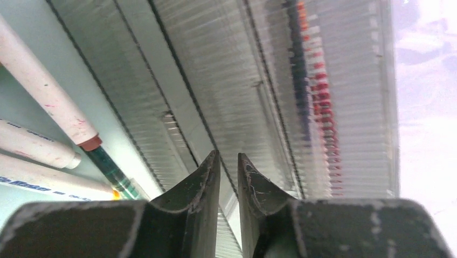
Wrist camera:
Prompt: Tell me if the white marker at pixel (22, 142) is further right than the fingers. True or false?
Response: False.

